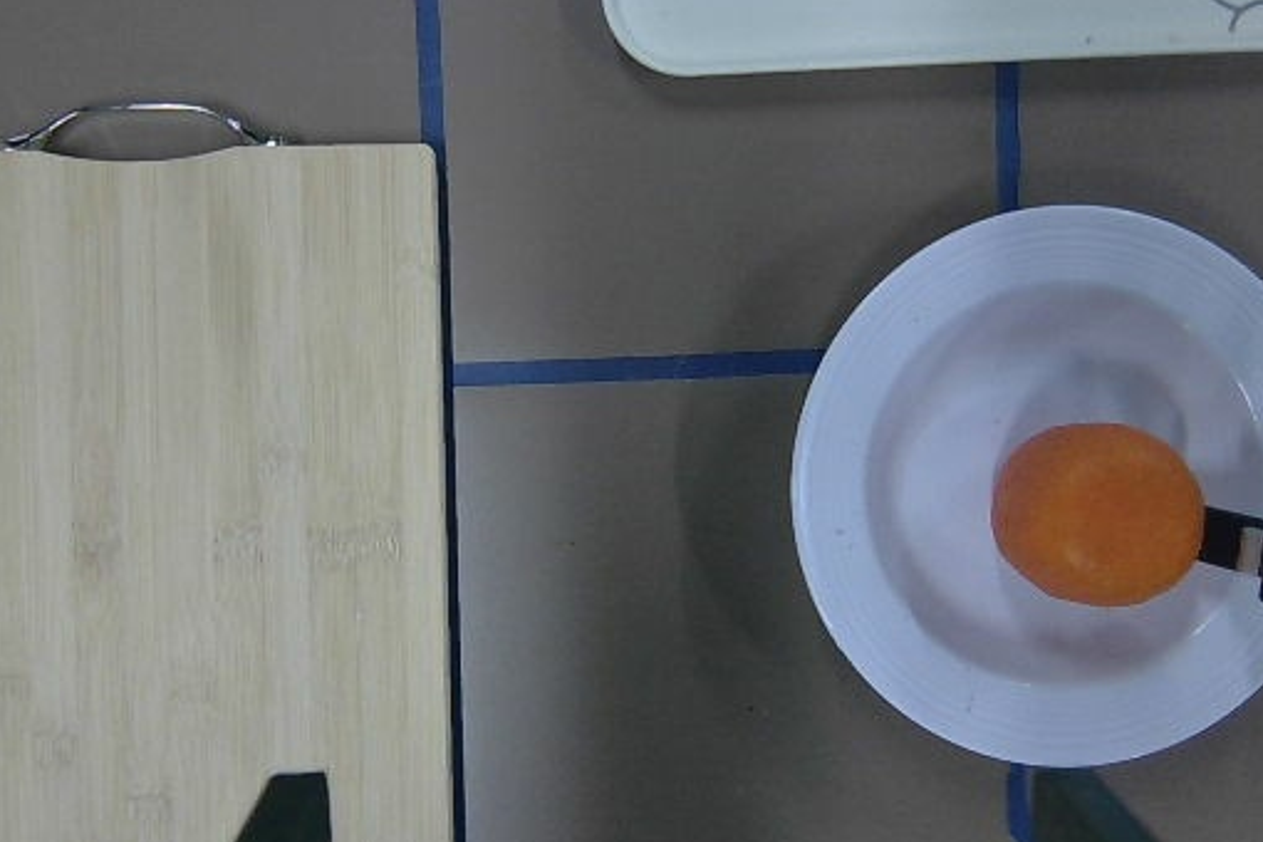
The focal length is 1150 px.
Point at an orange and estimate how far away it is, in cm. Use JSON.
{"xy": [1100, 508], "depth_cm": 41.8}
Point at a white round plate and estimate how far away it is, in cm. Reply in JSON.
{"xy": [1051, 315], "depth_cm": 46.9}
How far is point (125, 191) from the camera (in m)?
0.470
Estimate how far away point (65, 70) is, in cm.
47.7
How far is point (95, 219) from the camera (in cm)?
47.0
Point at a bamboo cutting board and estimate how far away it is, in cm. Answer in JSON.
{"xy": [142, 385], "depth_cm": 47.1}
